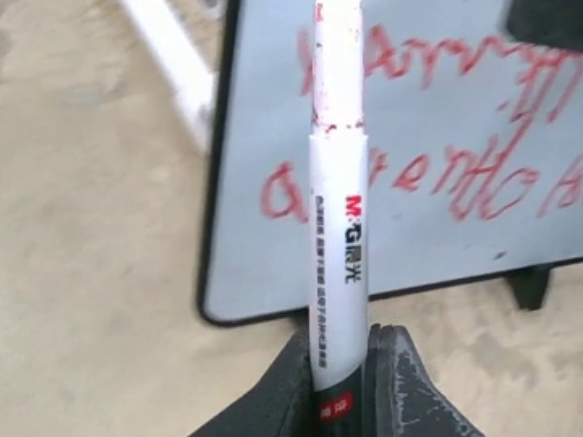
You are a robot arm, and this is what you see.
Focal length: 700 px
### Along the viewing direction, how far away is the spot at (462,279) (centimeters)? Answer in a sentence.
The distance from the camera to the spot at (462,279) is 40.3 centimeters.

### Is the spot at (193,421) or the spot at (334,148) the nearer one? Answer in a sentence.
When the spot at (193,421) and the spot at (334,148) are compared by distance to the camera, the closer is the spot at (334,148).

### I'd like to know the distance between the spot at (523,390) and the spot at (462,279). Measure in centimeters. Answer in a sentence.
The straight-line distance between the spot at (523,390) and the spot at (462,279) is 8.1 centimeters.

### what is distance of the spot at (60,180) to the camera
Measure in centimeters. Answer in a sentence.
From where the picture was taken, the spot at (60,180) is about 39.2 centimeters away.

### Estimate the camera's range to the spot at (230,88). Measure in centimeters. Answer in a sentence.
The spot at (230,88) appears at a camera distance of 27.2 centimeters.

